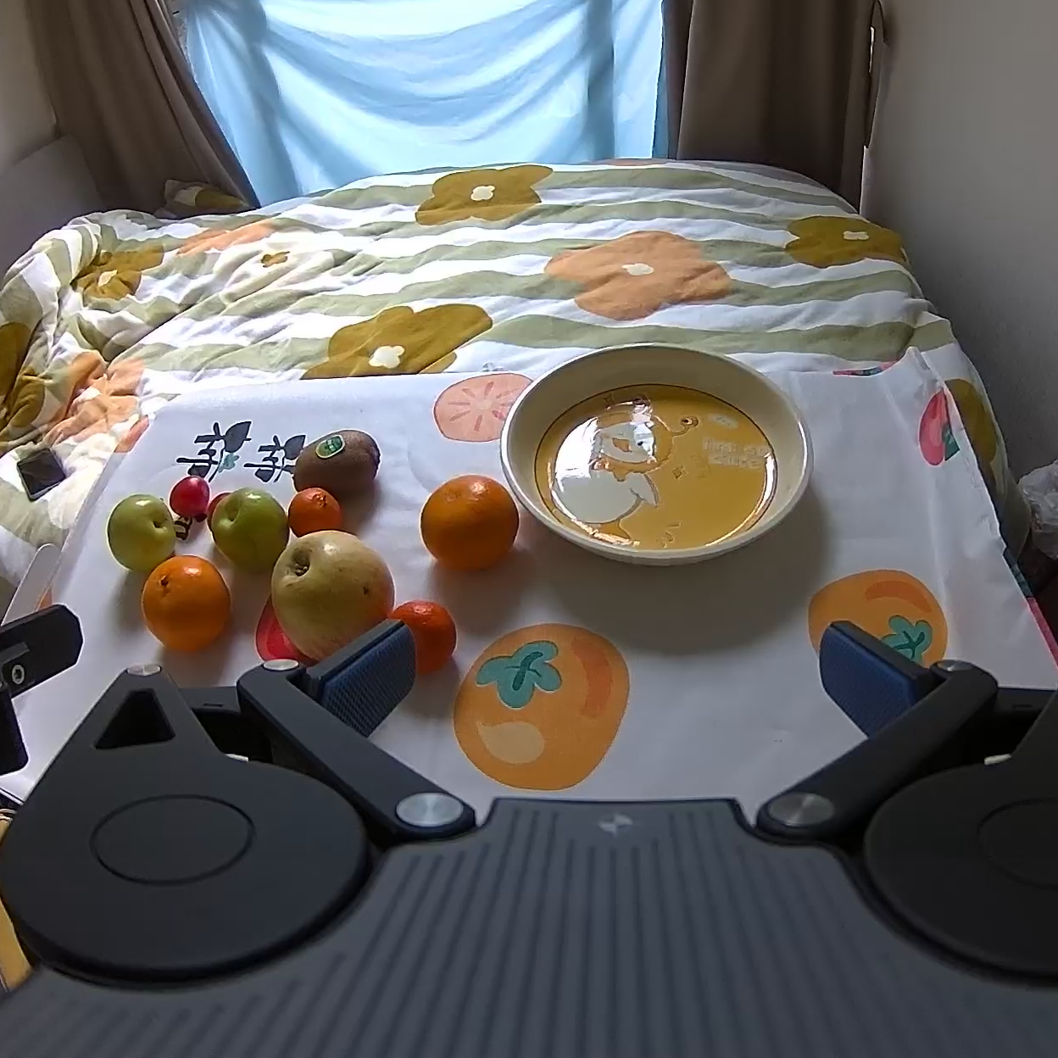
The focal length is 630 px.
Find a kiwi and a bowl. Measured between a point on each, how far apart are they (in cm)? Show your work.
Kiwi: pixel (336, 463), depth ≈ 39.2 cm
Bowl: pixel (796, 457), depth ≈ 39.4 cm
Difference in the image plane ≈ 30.2 cm
Depth difference = 39.4 − 39.2 = 0.2 cm
Total distance = √(difference in the image plane² + depth difference²) = √(30.2² + 0.2²) = 30.2 cm
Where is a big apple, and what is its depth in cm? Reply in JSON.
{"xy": [331, 590], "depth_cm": 29.8}
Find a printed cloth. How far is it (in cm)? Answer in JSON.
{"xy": [690, 618], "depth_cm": 34.7}
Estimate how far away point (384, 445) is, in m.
0.449
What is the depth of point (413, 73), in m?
1.342
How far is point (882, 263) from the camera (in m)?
0.933
